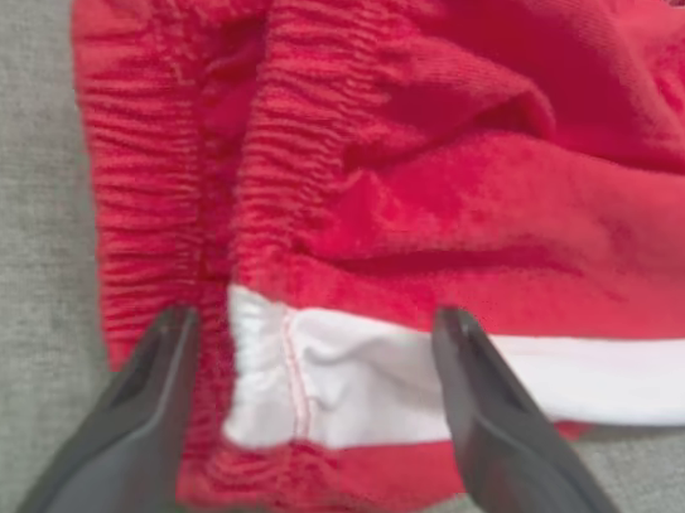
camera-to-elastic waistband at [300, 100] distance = 10.4 cm
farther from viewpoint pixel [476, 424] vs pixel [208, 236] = pixel [208, 236]
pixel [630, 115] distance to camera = 13.5 cm
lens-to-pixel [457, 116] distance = 11.7 cm
